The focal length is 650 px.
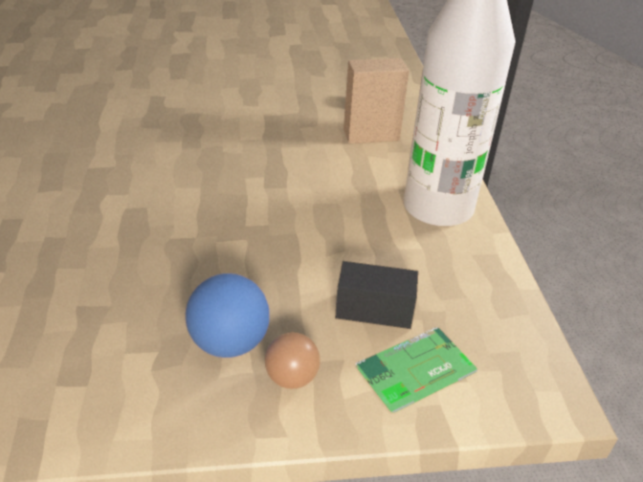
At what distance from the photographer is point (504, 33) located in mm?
550

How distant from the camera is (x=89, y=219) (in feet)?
2.144

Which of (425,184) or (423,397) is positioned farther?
(425,184)

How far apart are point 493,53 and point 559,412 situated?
0.977ft

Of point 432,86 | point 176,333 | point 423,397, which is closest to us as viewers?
point 423,397

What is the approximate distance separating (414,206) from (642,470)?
3.812 feet

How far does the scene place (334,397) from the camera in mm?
499

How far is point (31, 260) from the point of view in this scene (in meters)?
0.604

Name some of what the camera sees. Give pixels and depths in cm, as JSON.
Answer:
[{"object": "ball", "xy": [292, 361], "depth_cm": 47.6}, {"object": "box", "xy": [376, 295], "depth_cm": 53.5}]

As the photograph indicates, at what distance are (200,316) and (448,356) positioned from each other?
20.5cm

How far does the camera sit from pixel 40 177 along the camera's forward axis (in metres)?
0.706

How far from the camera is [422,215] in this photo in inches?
26.29

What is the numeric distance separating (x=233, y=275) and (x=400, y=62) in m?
0.371

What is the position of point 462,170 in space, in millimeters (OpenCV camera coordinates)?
(136, -68, 624)

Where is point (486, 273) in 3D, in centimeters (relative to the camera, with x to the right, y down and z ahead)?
(15.6, 3.1, 61.3)

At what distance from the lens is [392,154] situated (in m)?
0.768

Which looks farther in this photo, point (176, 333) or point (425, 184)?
point (425, 184)

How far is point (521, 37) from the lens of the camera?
72.15 inches
